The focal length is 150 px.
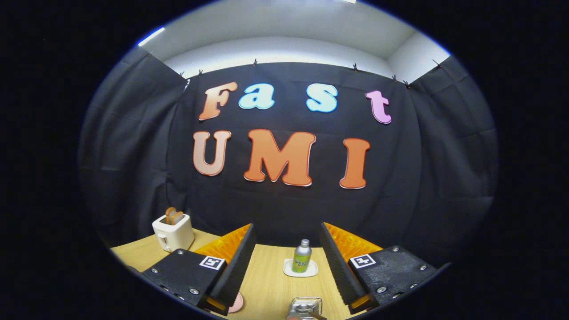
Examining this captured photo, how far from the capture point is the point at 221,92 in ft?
2.79

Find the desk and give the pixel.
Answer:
(266, 280)

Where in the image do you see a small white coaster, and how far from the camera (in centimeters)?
[289,269], 44.1 centimeters

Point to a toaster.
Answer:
(173, 232)

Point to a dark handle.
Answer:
(320, 318)

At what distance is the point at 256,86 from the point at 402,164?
1145 millimetres

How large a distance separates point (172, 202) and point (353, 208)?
1249 mm

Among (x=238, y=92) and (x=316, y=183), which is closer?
(x=316, y=183)

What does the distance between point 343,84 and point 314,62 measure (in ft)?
1.08

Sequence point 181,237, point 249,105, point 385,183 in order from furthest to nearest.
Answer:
point 249,105 > point 385,183 > point 181,237

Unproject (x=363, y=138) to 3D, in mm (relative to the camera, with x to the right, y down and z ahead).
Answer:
(444, -183, 767)

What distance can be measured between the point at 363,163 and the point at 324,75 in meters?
0.74

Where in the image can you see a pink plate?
[237, 303]

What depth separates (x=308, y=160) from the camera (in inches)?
30.15

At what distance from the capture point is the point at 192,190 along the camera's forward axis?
2.770 feet

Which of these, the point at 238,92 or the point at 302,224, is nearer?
the point at 302,224

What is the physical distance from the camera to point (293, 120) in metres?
0.79

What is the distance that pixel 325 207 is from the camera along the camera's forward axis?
2.446 feet

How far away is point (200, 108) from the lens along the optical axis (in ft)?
2.79

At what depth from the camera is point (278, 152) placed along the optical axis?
77.7cm

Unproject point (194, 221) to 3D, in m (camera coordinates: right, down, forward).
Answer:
(-0.694, 0.473, 0.840)

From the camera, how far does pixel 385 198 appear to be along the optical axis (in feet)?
2.40
